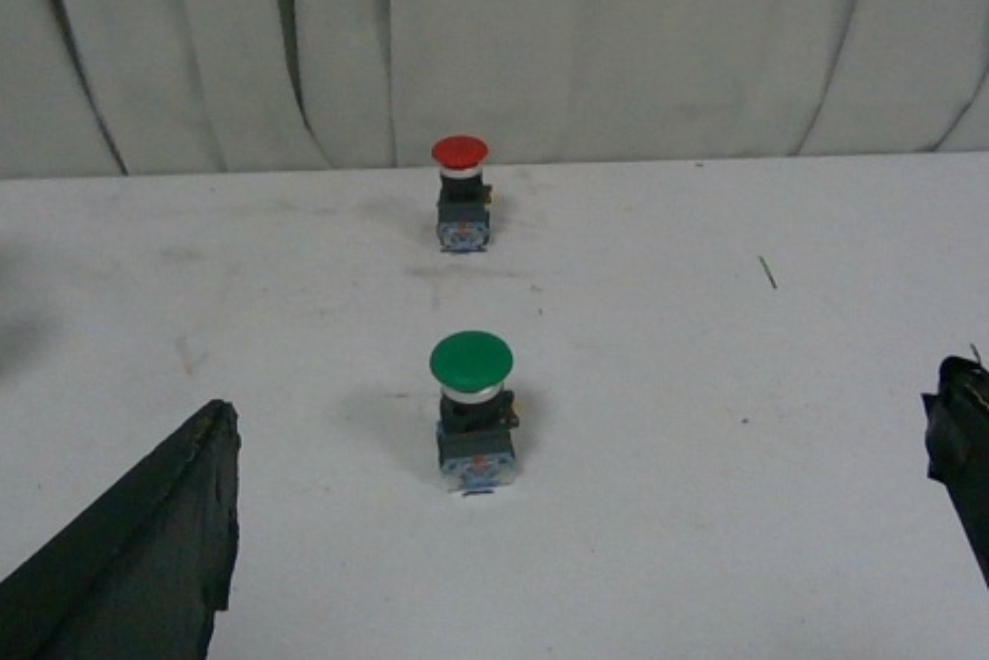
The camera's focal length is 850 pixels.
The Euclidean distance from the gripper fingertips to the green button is 12 in.
